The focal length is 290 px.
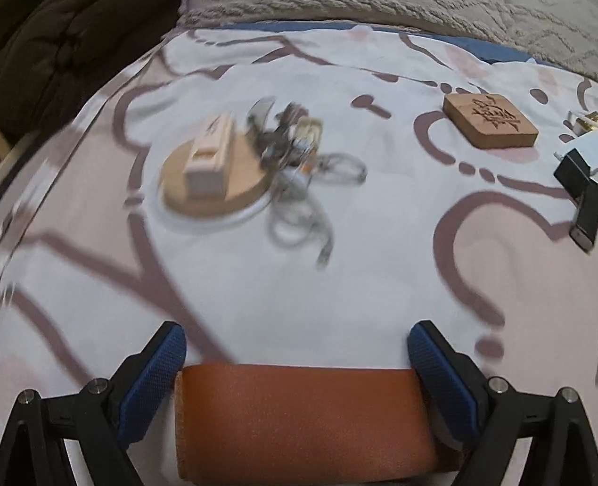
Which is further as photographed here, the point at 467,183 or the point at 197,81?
the point at 197,81

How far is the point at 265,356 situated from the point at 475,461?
0.083 m

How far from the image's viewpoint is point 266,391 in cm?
8.6

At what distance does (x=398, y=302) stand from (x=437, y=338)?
27mm

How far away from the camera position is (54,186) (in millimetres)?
155

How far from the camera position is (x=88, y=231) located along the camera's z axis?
5.53 inches

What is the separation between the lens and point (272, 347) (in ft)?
0.355

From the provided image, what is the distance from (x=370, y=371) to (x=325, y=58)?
289 millimetres

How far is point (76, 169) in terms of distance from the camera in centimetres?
16.5

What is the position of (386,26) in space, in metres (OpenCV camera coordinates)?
(0.154, -0.377, 0.384)

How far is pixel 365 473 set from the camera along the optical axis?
67 millimetres

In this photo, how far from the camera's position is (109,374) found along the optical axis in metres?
0.097

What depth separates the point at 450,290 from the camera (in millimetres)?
118

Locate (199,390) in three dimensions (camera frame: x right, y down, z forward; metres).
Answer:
(-0.034, 0.051, 0.087)

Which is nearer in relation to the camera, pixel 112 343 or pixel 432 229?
pixel 112 343

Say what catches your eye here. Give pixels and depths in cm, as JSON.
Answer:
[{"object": "square carved wooden coaster", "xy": [489, 119], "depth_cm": 18.1}, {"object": "round wooden disc", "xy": [248, 179], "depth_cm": 14.8}, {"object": "brown leather case", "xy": [305, 423], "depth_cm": 8.0}]

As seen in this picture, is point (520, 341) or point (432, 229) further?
point (432, 229)

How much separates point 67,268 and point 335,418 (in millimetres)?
154
